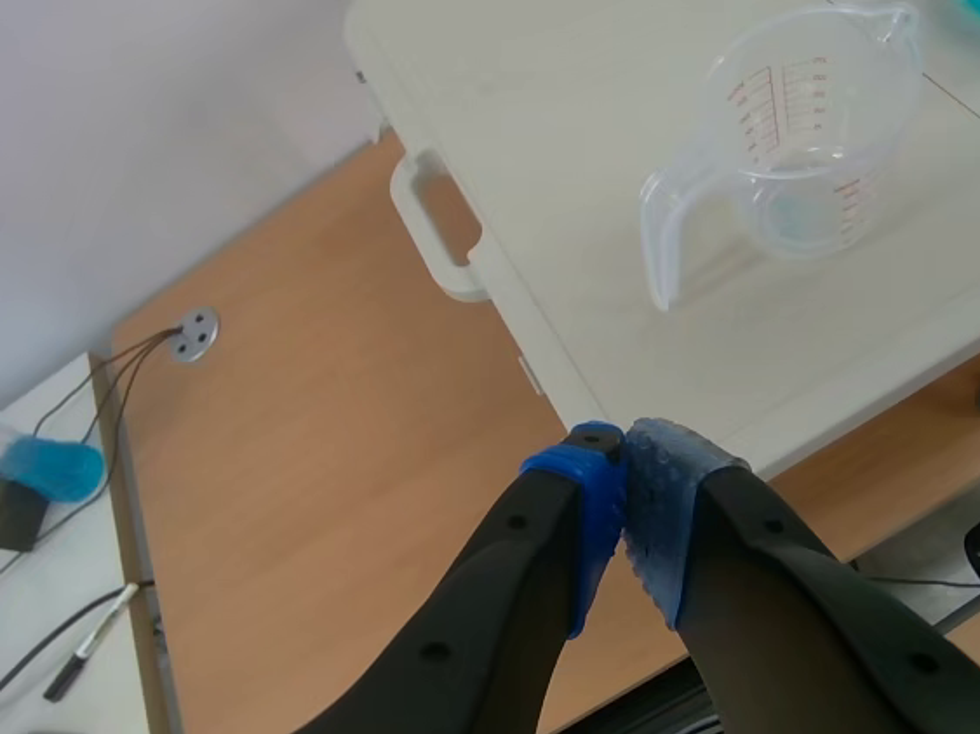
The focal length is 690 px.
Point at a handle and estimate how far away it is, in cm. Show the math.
Position in the image: (683, 183)
Endpoints: (647, 270), (701, 142)
Apparent size = √((701 − 647)² + (270 − 142)²) = 139 px
Real size ≈ 6.6 cm
Distance = focal length × real size / apparent size = 690 × 6.6 / 139 = 32.8 cm
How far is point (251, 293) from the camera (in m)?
0.802
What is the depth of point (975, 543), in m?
0.541
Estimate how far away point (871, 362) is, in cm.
32.8
